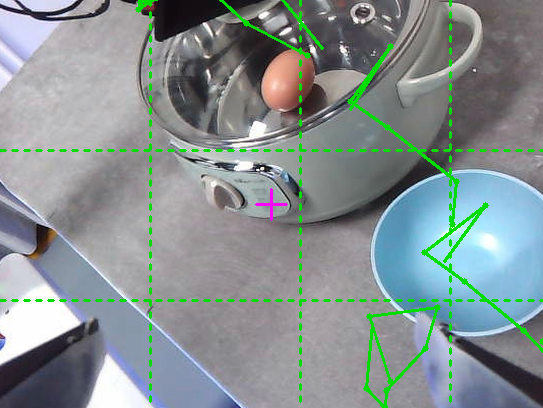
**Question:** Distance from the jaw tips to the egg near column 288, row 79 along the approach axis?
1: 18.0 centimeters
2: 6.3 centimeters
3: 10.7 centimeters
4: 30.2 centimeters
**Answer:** 4

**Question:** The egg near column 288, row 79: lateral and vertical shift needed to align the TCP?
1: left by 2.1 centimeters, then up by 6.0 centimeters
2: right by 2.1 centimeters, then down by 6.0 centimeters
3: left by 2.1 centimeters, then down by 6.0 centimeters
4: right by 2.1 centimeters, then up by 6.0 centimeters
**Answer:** 4

